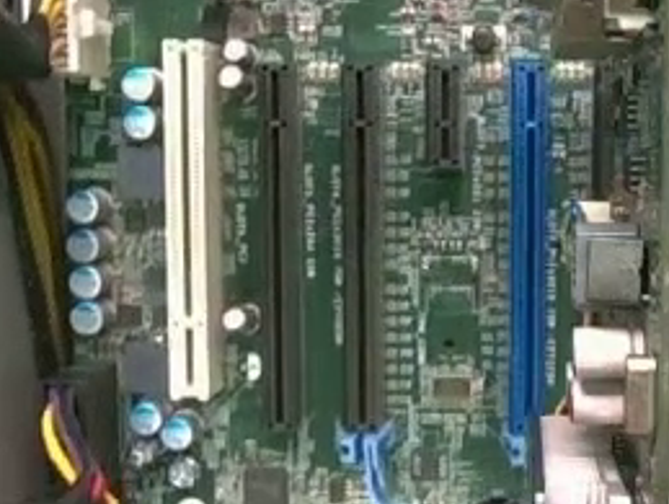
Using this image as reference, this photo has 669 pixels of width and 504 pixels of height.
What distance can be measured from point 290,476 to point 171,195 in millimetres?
77

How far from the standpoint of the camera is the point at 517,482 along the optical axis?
25.6 cm

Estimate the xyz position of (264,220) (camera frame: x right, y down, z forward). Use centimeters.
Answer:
(-1.6, -0.8, 25.9)

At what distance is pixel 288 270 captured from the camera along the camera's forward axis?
0.259 meters

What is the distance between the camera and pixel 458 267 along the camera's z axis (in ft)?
0.834

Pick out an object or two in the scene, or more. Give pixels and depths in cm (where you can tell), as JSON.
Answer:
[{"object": "motherboard", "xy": [445, 308], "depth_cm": 25.5}, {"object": "gpu", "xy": [592, 254]}]

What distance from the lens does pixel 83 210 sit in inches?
10.26

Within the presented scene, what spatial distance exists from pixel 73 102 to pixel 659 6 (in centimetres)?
18.5

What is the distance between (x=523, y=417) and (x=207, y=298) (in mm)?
82

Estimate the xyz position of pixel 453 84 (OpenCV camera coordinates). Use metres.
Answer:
(0.029, -0.040, 0.242)

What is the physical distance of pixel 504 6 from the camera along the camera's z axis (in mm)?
247

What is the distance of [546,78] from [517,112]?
0.012 meters

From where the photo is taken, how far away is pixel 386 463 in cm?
25.9

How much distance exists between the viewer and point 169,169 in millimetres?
250

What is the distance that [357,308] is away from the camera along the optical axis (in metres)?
0.254
